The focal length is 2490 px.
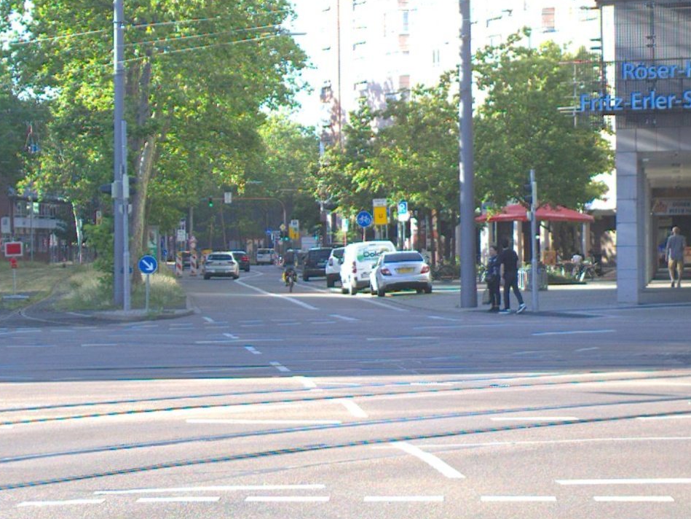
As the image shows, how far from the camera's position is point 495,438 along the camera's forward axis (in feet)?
67.6

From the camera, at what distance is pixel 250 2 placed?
7674cm

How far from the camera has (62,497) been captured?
16042mm

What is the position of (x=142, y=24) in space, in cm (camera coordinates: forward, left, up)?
(6445, 525, 603)

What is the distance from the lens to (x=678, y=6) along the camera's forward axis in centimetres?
6369

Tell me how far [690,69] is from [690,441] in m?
43.3

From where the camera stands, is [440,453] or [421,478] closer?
[421,478]

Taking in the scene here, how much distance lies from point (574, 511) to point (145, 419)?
8.81m

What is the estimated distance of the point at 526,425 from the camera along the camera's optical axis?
22027 millimetres

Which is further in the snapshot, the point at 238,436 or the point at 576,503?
the point at 238,436

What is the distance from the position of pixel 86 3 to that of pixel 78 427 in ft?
166

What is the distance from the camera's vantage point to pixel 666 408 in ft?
77.6

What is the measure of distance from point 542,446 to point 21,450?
4.14 m

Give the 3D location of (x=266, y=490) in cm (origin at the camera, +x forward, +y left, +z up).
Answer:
(1624, 52, -150)

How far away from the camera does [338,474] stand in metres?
17.2

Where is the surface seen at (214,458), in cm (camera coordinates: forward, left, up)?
(1907, 100, -151)

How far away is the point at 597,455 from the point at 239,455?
2.78 m

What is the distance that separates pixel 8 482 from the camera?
17.3 meters

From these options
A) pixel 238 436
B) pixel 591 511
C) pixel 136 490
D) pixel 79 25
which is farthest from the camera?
pixel 79 25

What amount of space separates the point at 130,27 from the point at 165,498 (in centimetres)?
5187

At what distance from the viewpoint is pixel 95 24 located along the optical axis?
66266 mm

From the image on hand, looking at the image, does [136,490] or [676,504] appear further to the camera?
[136,490]

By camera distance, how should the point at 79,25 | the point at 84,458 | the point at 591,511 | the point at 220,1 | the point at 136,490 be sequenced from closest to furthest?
the point at 591,511 → the point at 136,490 → the point at 84,458 → the point at 220,1 → the point at 79,25
